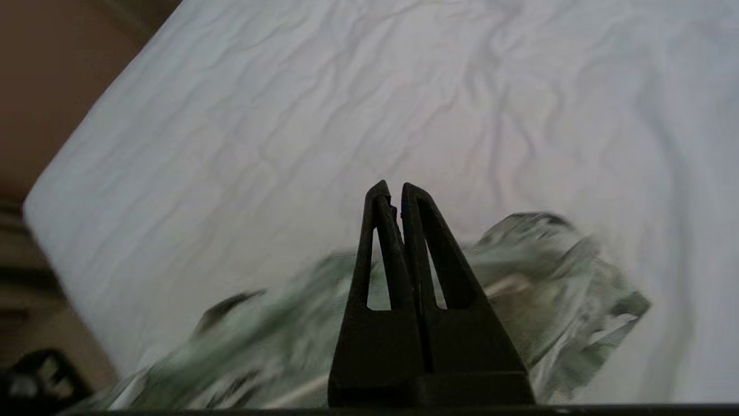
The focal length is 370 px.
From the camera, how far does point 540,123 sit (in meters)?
0.392

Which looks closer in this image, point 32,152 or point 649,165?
point 649,165

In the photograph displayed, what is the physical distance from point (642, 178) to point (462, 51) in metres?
0.248

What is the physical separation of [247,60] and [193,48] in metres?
0.139

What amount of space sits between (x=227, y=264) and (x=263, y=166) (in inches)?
5.58

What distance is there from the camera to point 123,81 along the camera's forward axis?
69.9 cm

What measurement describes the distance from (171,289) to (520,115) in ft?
1.641

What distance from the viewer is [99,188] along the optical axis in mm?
625

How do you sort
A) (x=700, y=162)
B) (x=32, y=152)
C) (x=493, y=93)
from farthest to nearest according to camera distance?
1. (x=32, y=152)
2. (x=493, y=93)
3. (x=700, y=162)

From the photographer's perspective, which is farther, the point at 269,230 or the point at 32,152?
the point at 32,152

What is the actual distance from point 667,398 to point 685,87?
27.8 cm

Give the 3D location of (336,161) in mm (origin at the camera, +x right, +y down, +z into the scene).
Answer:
(-42, -62, 481)

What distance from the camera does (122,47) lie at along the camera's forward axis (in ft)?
4.224

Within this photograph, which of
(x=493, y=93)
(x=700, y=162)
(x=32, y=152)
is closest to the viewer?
(x=700, y=162)

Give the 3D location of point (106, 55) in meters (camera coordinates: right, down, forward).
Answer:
(-0.900, -0.531, 1.264)

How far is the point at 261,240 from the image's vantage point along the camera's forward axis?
48.4 cm

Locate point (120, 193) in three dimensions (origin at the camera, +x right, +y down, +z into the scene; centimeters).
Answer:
(-40.7, -2.7, 60.5)

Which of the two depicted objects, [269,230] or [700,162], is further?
[269,230]

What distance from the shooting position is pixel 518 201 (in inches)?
14.85

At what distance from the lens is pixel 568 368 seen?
30.2cm

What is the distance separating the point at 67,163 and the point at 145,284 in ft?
1.108

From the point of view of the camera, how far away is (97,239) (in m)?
0.590

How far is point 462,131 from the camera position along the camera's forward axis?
427mm
